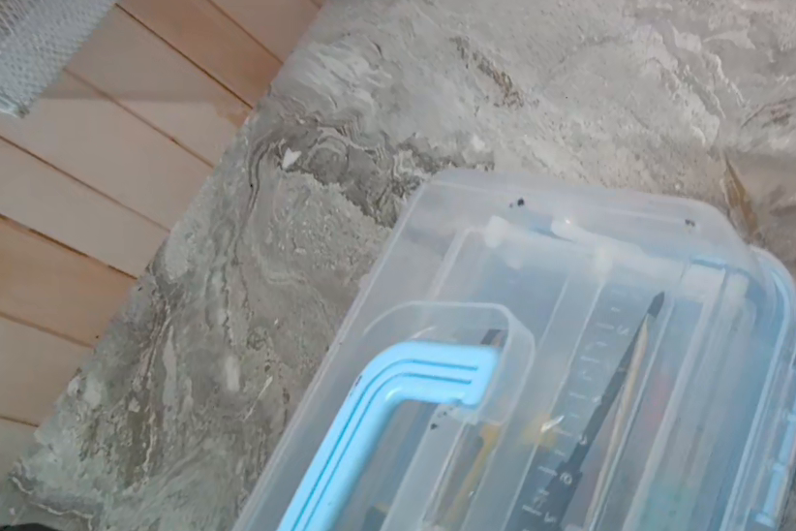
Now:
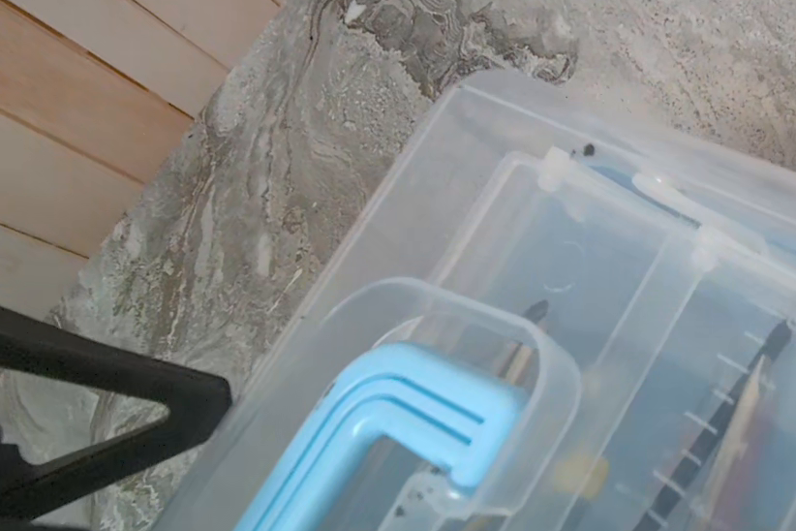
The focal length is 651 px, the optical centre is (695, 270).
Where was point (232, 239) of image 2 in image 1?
[198, 367]
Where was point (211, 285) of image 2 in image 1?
[182, 410]
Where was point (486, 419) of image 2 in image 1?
[479, 366]
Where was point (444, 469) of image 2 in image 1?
[456, 401]
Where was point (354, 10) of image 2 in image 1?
[290, 156]
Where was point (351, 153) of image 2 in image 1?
[304, 273]
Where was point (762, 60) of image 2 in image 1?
[636, 144]
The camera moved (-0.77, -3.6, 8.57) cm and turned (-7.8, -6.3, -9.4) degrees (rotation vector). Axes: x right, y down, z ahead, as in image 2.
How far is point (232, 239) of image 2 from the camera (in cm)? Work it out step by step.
Match in image 1: (198, 367)
Lens distortion: small
Without the rotation = (198, 367) rotated by (7.8, 6.3, 9.4) degrees = (302, 204)
Parallax in x = 302 - 232 = 70 px
Pixels from centre = 302 - 695 = -393 px
Depth = (focal length * move right - pixels from centre * move ahead) / parallax = (651 * (-0.77) - (-393) * 8.57) / 70 = (-501.27 - (-3368.01)) / 70 = 2866.74 / 70 = 41.0 cm
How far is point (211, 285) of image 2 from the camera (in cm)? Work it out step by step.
Match in image 1: (182, 410)
Lens distortion: small, but non-square pixels can throw off triangulation
Estimated depth ≈ 40.4 cm
